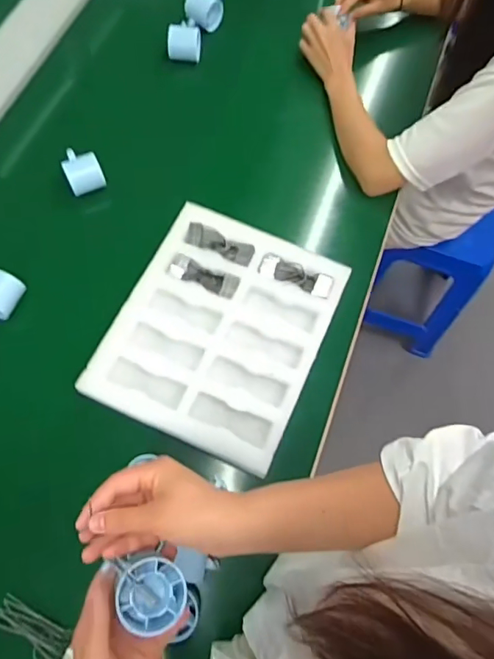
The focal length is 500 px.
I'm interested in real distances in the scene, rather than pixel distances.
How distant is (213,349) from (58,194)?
0.456 metres

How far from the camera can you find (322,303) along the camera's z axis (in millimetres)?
734

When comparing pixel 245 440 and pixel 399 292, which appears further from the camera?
pixel 399 292

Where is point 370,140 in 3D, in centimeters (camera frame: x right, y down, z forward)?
(20.5, -31.2, 82.2)

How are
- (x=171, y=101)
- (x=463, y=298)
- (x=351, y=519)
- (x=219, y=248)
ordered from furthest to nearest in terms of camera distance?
1. (x=463, y=298)
2. (x=171, y=101)
3. (x=219, y=248)
4. (x=351, y=519)

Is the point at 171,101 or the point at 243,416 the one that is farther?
the point at 171,101

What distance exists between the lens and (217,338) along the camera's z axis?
702 mm

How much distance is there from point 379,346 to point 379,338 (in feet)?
0.092

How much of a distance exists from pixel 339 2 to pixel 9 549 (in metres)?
1.271

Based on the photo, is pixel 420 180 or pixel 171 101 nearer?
pixel 420 180

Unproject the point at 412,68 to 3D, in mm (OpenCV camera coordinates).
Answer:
(439, -694, 1320)

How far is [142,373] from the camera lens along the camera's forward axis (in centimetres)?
67.7

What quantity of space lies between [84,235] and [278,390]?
0.518 metres

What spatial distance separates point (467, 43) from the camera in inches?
30.09

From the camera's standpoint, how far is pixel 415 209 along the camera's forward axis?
1.081m

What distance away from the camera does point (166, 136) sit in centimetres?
99.2

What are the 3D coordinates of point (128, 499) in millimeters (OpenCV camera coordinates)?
(-94, 134, 393)

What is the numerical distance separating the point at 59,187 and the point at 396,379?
116.0 cm

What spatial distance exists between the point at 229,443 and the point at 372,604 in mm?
406

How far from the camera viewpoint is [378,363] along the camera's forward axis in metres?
1.622

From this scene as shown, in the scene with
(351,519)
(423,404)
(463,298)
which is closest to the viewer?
(351,519)

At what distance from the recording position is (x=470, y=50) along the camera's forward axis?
0.768 meters

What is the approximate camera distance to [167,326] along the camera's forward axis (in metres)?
0.707
